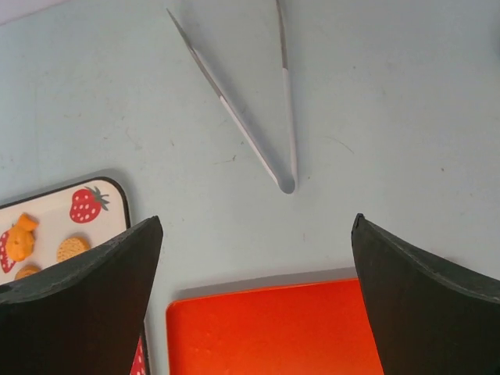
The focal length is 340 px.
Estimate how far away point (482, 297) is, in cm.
6.9
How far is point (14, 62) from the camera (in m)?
0.53
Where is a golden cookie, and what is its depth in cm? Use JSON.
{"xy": [73, 245], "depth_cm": 43.5}
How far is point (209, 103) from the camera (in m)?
0.43
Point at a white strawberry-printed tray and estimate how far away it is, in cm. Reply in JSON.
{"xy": [80, 210], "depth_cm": 45.2}
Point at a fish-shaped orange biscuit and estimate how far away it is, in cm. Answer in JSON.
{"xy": [20, 241], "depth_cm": 45.2}
